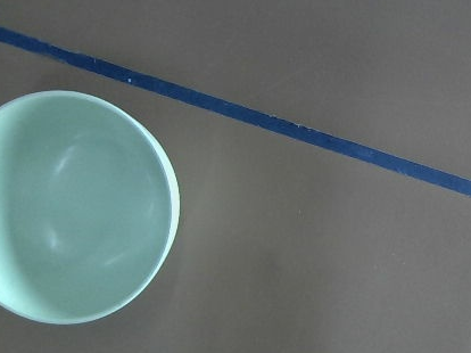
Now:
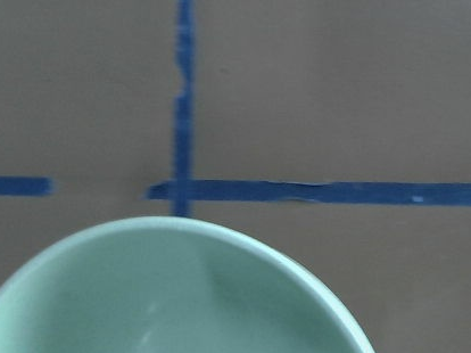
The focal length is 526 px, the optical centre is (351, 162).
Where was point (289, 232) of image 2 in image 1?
[42, 77]
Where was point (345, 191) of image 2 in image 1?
[86, 61]
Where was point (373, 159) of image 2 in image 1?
[110, 47]
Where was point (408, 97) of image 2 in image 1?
[144, 14]
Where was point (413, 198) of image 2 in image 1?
[128, 79]
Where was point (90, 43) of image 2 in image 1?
out of view
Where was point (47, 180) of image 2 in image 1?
out of view
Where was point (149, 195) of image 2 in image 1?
out of view
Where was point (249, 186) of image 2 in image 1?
[24, 38]
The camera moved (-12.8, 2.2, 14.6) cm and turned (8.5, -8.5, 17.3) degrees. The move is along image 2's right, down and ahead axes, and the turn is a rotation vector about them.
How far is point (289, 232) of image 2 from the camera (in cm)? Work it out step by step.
Match in image 1: (42, 77)
Lens distortion: small
Corrected for the turn = (42, 77) rotated by (-8.5, 8.5, -17.3) degrees = (139, 235)
Shift in x = 139 - 289 = -150 px
Pixels from centre = 139 - 351 = -212 px
Depth = (focal length × move right - pixels from centre × move ahead) / shift = (526 × (-12.8) - (-212) × 14.6) / (-150) = (-6732.8 - (-3095.2)) / (-150) = -3637.6 / (-150) = 24.3 cm
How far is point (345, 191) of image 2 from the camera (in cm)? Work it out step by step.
Match in image 1: (86, 61)
Lens distortion: small
Corrected for the turn = (86, 61) rotated by (-8.5, 8.5, -17.3) degrees = (173, 209)
Shift in x = 173 - 345 = -172 px
Pixels from centre = 173 - 351 = -178 px
Depth = (focal length × move right - pixels from centre × move ahead) / shift = (526 × (-12.8) - (-178) × 14.6) / (-172) = (-6732.8 - (-2598.8)) / (-172) = -4134 / (-172) = 24.0 cm
